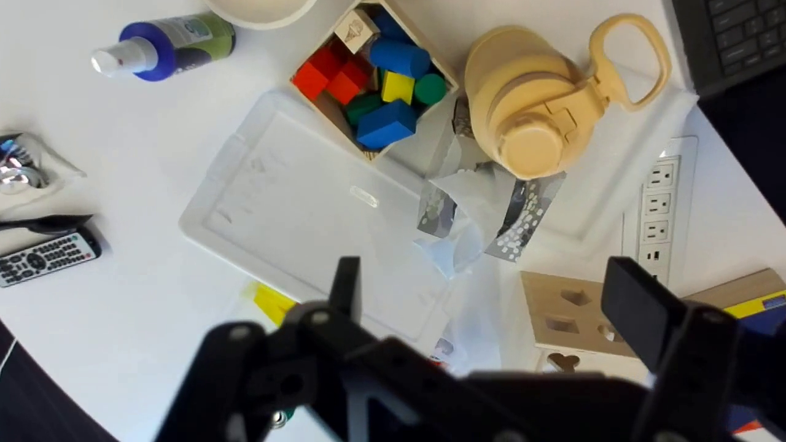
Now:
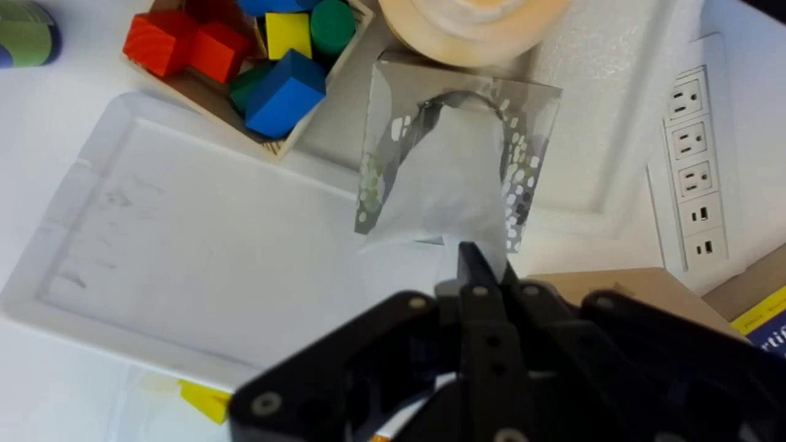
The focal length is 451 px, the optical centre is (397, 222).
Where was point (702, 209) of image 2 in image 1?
[656, 252]
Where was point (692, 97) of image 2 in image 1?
[666, 175]
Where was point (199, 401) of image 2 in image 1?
[267, 307]
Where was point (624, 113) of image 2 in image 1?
[615, 176]
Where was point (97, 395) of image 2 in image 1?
[190, 286]
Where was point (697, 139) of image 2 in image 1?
[663, 204]
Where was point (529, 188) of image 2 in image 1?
[533, 226]
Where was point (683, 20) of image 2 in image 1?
[671, 124]
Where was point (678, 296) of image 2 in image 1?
hidden
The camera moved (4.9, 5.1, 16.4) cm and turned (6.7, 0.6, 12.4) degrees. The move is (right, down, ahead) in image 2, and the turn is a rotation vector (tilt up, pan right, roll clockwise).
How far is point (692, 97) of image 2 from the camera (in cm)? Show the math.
Match in image 1: (666, 175)
Lens distortion: small
Corrected for the turn = (666, 175) rotated by (-6.7, -0.6, -12.4) degrees = (646, 173)
Parallax in y = 173 - 97 = 76 px
Pixels from centre = 173 - 222 = -49 px
Depth = (focal length * move down - pixels from centre * move ahead) / parallax = (451 * 5.1 - (-49) * 16.4) / 76 = (2300.1 - (-803.6)) / 76 = 3103.7 / 76 = 40.8 cm
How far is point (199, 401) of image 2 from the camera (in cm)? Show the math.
Match in image 1: (267, 307)
Lens distortion: small
Corrected for the turn = (267, 307) rotated by (-6.7, -0.6, -12.4) degrees = (285, 391)
Parallax in x = 285 - 199 = 86 px
Pixels from centre = 285 - 397 = -112 px
Depth = (focal length * move right - pixels from centre * move ahead) / parallax = (451 * 4.9 - (-112) * 16.4) / 86 = (2209.9 - (-1836.8)) / 86 = 4046.7 / 86 = 47.1 cm
